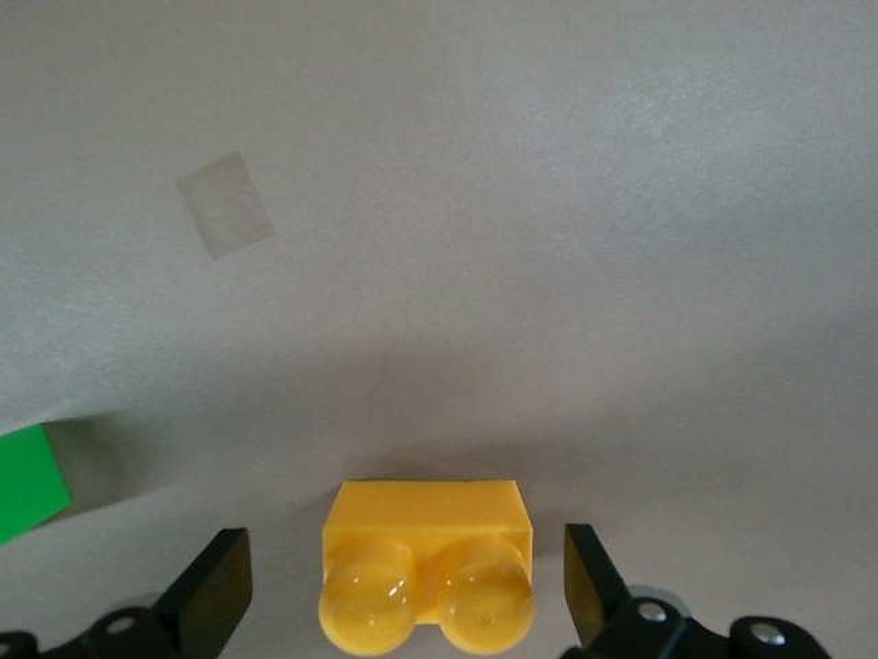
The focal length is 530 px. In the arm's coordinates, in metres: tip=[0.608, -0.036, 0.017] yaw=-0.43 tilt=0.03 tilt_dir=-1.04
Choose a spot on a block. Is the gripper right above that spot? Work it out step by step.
Block: pixel (419, 552)
Where the gripper would land: (409, 536)
Gap right in the picture ≈ 0.003 m
Gap up in the picture ≈ -0.001 m
Picture right, in the arm's axes = (cos(yaw), sin(yaw)) = (cos(-0.43), sin(-0.43)) = (0.909, -0.417)
Picture up, in the arm's axes = (-sin(yaw), cos(yaw)) = (0.417, 0.909)
Move = gap right × picture right + gap up × picture up = 0.003 × (0.909, -0.417) + (-0.001) × (0.417, 0.909) = (0.002, -0.002) m
Goal = tip + move = (0.608, -0.036) + (0.002, -0.002) = (0.610, -0.038) m
Length of the move = √(0.002² + (-0.002)²) = 0.003 m
Lined up (within 0.02 m)? 0.003 < 0.02, so yes
